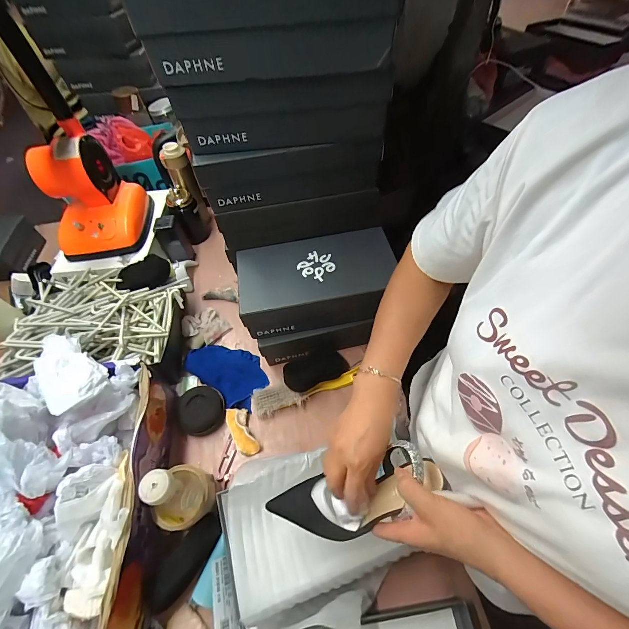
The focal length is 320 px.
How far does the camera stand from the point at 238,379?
0.660 meters

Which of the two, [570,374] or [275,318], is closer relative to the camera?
[570,374]

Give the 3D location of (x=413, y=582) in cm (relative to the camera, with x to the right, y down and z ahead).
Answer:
(15.0, 40.8, 48.4)

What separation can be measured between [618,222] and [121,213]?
2.846 feet

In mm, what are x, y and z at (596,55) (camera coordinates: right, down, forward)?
(919, -844, 1038)

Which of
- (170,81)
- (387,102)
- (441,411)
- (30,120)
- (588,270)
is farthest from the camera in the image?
(30,120)

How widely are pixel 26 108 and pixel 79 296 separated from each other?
1248 mm

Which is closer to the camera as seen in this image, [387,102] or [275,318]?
[387,102]

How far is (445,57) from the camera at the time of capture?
0.832m

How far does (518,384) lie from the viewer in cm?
23.6

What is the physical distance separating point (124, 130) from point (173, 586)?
1.045m

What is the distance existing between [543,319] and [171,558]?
0.580 m

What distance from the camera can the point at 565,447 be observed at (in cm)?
21.0

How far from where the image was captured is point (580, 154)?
20.4 cm

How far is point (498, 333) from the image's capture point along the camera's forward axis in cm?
25.4

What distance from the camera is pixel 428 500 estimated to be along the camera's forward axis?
1.039 ft

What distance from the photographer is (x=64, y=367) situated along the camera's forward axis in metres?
0.513

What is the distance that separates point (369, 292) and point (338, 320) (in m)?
0.091

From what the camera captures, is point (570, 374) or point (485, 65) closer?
point (570, 374)

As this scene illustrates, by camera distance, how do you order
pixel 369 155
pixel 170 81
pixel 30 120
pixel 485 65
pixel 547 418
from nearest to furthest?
pixel 547 418
pixel 170 81
pixel 369 155
pixel 485 65
pixel 30 120

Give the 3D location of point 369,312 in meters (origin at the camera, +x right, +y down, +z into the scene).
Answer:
(0.106, -0.003, 0.609)

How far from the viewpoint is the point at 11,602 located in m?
0.366

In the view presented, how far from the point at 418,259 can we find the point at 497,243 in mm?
117
